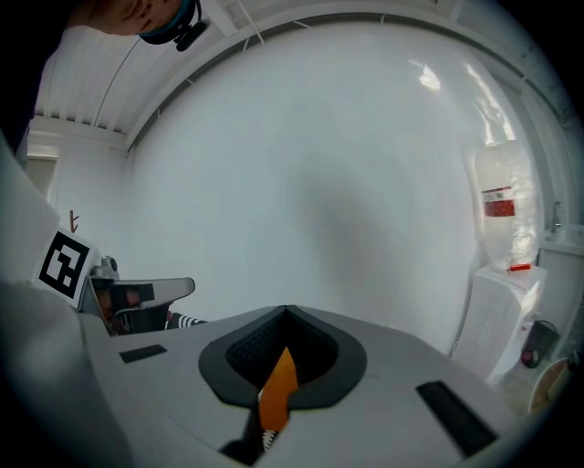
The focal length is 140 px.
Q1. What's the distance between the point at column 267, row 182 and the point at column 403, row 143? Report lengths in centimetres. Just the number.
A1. 56.9

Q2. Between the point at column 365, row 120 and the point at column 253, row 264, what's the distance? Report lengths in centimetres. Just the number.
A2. 76.9

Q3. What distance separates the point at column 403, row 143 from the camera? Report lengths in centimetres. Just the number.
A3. 37.4

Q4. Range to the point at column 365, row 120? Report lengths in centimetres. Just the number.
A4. 40.8

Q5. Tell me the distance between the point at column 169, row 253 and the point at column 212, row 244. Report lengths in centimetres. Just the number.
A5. 45.3

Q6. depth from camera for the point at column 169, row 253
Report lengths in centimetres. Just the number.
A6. 76.1

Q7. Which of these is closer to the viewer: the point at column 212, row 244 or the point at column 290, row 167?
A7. point at column 290, row 167

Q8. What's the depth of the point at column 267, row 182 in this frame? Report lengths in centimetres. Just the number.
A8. 54.8

